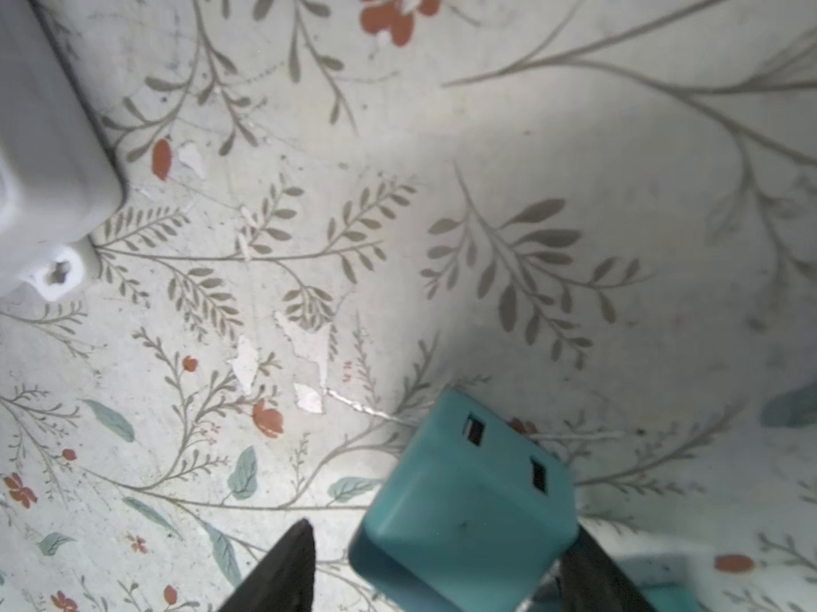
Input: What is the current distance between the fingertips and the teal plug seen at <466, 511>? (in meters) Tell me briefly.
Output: Roughly 0.018 m.
